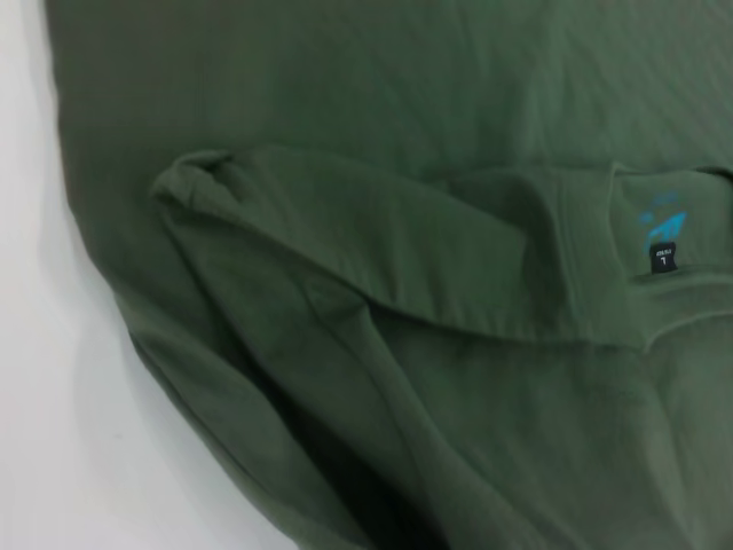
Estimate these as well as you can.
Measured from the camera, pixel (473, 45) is 0.345 meters away.
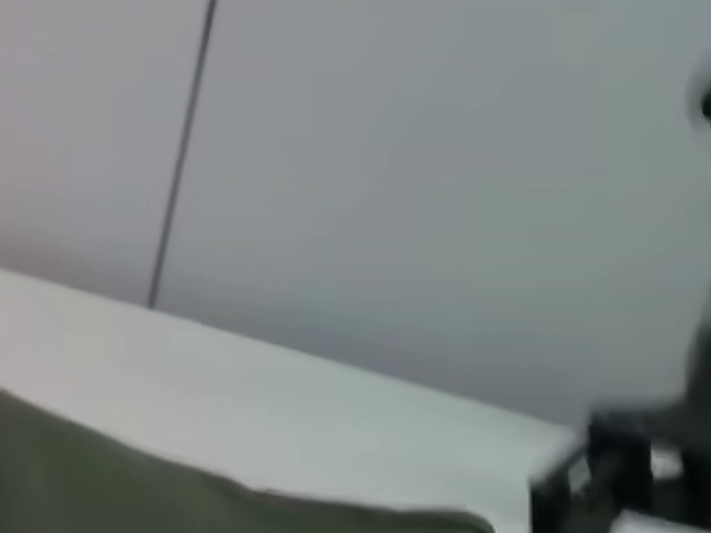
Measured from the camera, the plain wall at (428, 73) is 0.785 meters away.
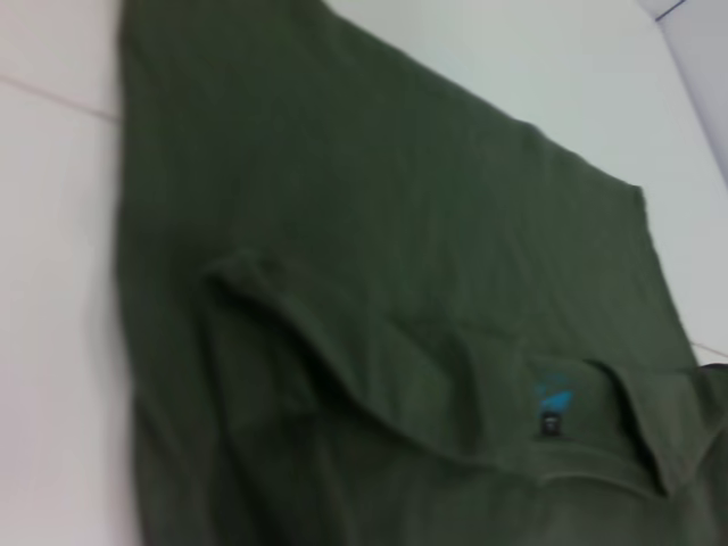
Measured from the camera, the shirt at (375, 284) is 0.370 meters away.
